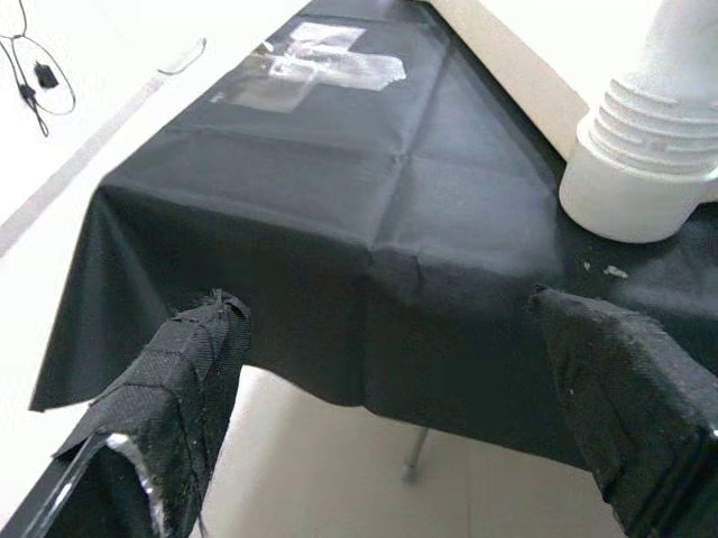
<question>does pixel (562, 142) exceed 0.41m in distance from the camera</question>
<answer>no</answer>
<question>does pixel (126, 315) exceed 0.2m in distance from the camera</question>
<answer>yes</answer>
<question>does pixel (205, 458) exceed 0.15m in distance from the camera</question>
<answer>no</answer>
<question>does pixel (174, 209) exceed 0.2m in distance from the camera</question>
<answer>yes</answer>
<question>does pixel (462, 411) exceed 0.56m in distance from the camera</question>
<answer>no</answer>
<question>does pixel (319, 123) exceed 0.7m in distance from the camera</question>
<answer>no</answer>
